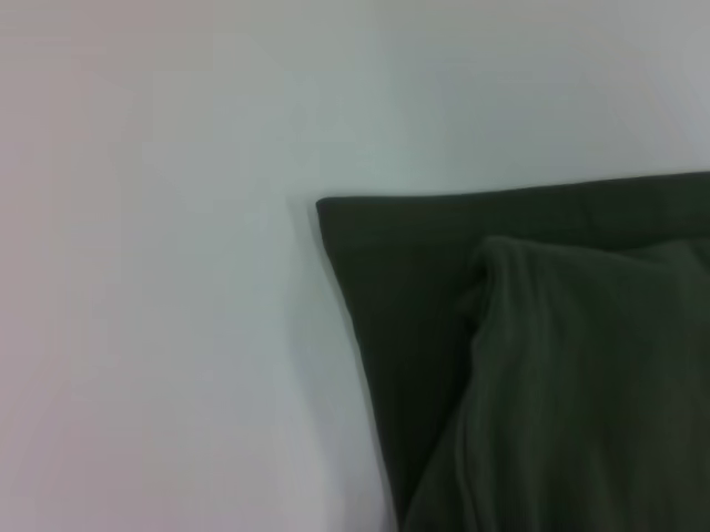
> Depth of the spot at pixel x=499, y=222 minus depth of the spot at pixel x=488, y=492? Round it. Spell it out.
Two inches
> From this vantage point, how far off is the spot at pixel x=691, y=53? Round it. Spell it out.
Thirteen inches
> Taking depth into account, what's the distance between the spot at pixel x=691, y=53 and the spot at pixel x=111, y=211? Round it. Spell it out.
Eleven inches
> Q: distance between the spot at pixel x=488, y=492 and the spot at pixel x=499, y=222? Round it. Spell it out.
Four inches
